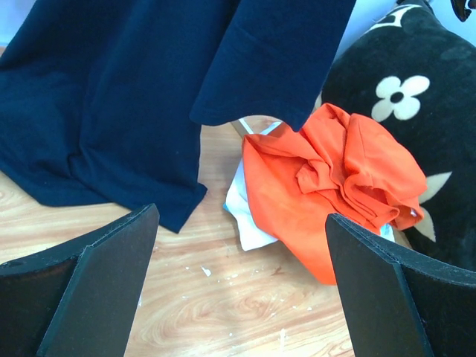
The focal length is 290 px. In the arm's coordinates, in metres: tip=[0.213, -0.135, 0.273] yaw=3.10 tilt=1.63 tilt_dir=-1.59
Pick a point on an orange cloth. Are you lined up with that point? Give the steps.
Orange cloth: pixel (343, 165)
Where the gripper would land if lowered straight down: (152, 345)
Gap right in the picture ~ 0.202 m
Gap up in the picture ~ 0.229 m
Picture right, in the arm's axes = (cos(yaw), sin(yaw)) = (cos(3.10), sin(3.10)) = (-0.999, 0.042)
Picture up, in the arm's axes = (-sin(yaw), cos(yaw)) = (-0.042, -0.999)
Move = gap right * picture right + gap up * picture up = 0.202 * (-0.999, 0.042) + 0.229 * (-0.042, -0.999) = (-0.211, -0.220) m
New position = tip + move = (0.213, -0.135) + (-0.211, -0.220) = (0.002, -0.355) m
Distance to move = sqrt((-0.211)**2 + (-0.220)**2) = 0.305 m
Lined up (within 0.02 m)? 0.305 >= 0.02, so no
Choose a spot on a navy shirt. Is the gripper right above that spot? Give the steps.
Navy shirt: pixel (111, 88)
Where the gripper would land if lowered straight down: (152, 345)
Gap right in the picture ~ -0.136 m
Gap up in the picture ~ 0.253 m
Picture right, in the arm's axes = (cos(yaw), sin(yaw)) = (cos(3.10), sin(3.10)) = (-0.999, 0.042)
Picture up, in the arm's axes = (-sin(yaw), cos(yaw)) = (-0.042, -0.999)
Move = gap right * picture right + gap up * picture up = -0.136 * (-0.999, 0.042) + 0.253 * (-0.042, -0.999) = (0.125, -0.258) m
New position = tip + move = (0.213, -0.135) + (0.125, -0.258) = (0.338, -0.393) m
Distance to move = sqrt(0.125**2 + (-0.258)**2) = 0.287 m
Lined up (within 0.02 m)? 0.287 >= 0.02, so no
